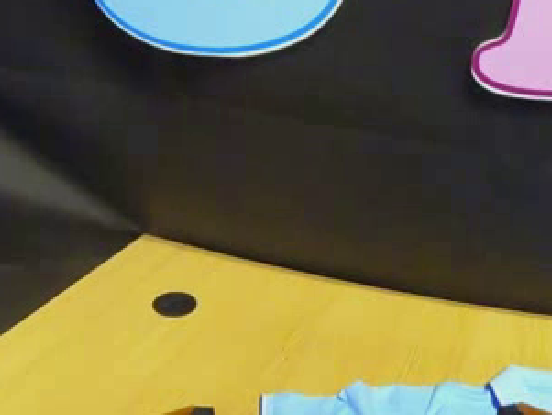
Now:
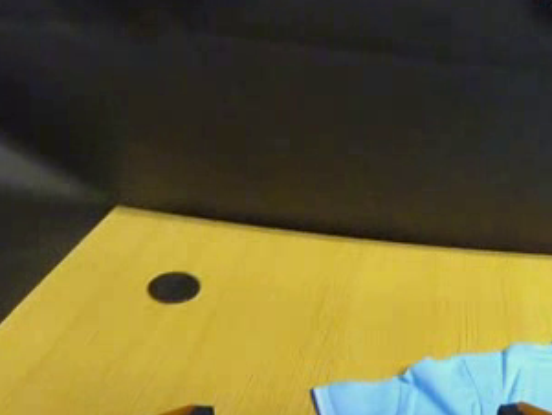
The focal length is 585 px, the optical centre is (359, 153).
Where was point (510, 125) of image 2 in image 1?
[456, 190]
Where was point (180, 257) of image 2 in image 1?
[185, 281]
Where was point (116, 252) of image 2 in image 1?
[133, 271]
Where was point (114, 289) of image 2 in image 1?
[124, 301]
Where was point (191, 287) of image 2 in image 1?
[189, 305]
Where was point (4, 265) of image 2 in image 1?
[42, 273]
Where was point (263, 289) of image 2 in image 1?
[248, 313]
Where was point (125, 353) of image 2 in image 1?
[121, 356]
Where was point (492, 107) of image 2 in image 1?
[438, 173]
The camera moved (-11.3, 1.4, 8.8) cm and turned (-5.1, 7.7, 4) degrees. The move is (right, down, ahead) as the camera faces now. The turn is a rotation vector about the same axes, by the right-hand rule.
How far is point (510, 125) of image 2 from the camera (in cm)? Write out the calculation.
In image 1: (456, 190)
Lens distortion: small
Without the rotation = (456, 190) rotated by (5.1, -7.7, -4) degrees = (377, 134)
Disparity in x = 377 - 510 = -133 px
Pixels from centre = 377 - 359 = 18 px
Depth = (focal length * move right - pixels from centre * move ahead) / disparity = (585 * (-11.3) - 18 * 8.8) / (-133) = (-6610.5 - 158.4) / (-133) = -6768.9 / (-133) = 50.9 cm
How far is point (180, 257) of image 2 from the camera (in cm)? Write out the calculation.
In image 1: (185, 281)
Lens distortion: too large to triangulate
Depth ≈ 60.4 cm
